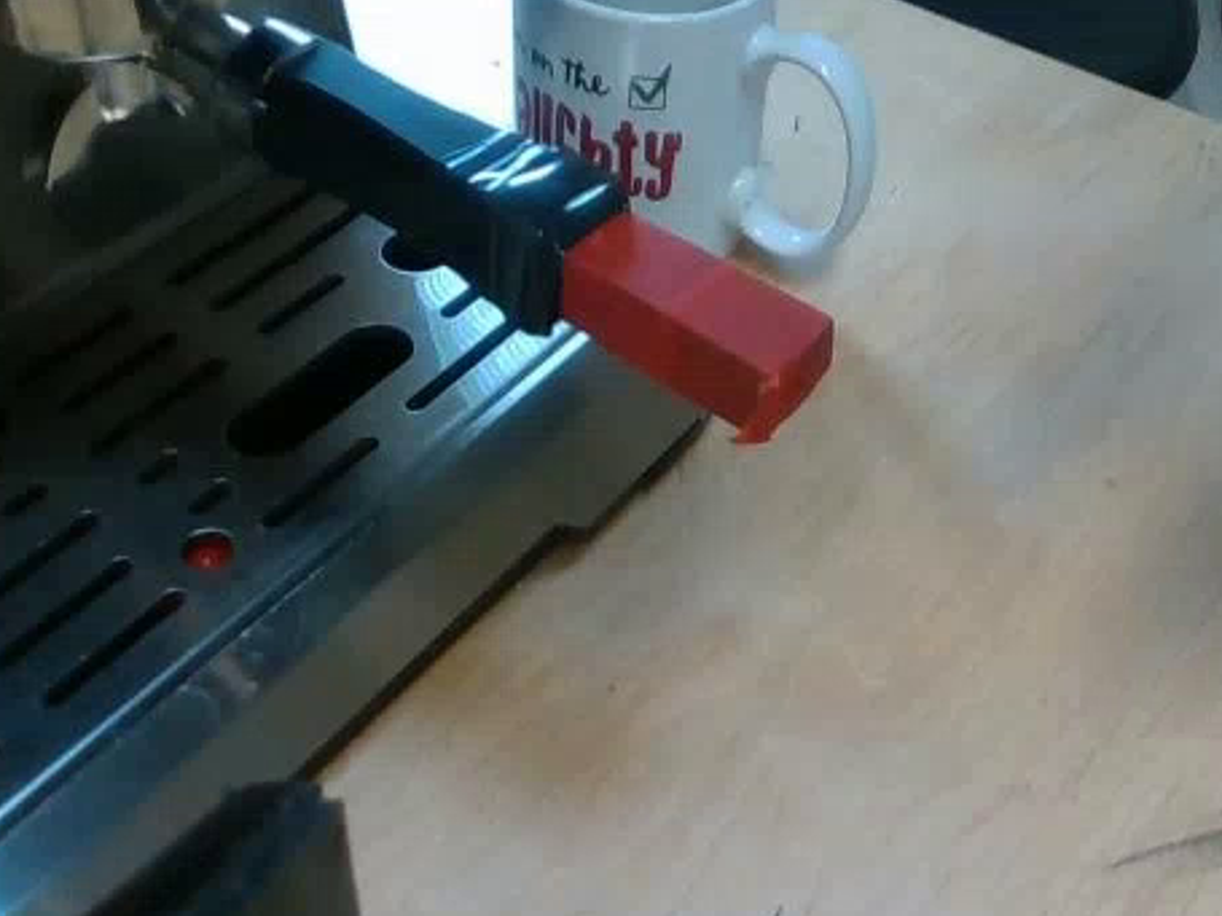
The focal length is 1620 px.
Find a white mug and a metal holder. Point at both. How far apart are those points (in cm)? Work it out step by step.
White mug: pixel (656, 65), depth ≈ 47.4 cm
Metal holder: pixel (401, 132), depth ≈ 29.4 cm
Difference across the image ≈ 7.2 cm
Depth difference = 47.4 − 29.4 = 18.0 cm
Straight-line distance = √(difference across the image² + depth difference²) = √(7.2² + 18.0²) = 19.4 cm
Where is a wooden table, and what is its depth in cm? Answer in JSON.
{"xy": [1086, 616], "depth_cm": 44.9}
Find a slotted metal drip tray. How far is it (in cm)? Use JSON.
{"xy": [119, 562], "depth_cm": 35.7}
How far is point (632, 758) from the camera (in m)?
0.401
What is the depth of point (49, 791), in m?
0.317
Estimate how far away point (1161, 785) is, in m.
0.412
